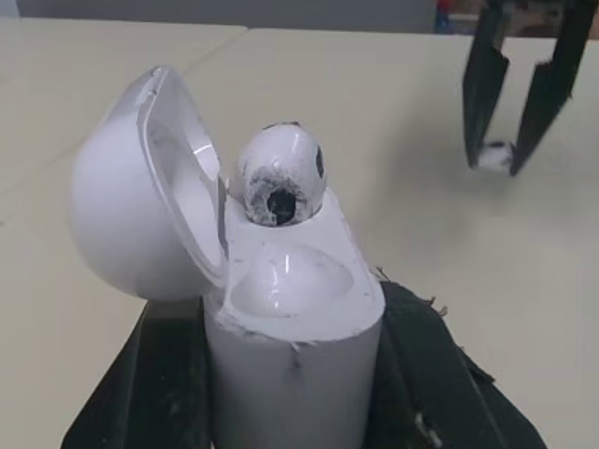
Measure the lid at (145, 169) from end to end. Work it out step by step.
Real size ~ 2.9 cm
Edge pixels: (141, 79), (151, 300)
Size in the image = sqrt((151 - 141)**2 + (300 - 79)**2) = 221 px
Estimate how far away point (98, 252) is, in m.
0.072
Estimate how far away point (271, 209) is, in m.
0.078
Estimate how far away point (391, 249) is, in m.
0.281
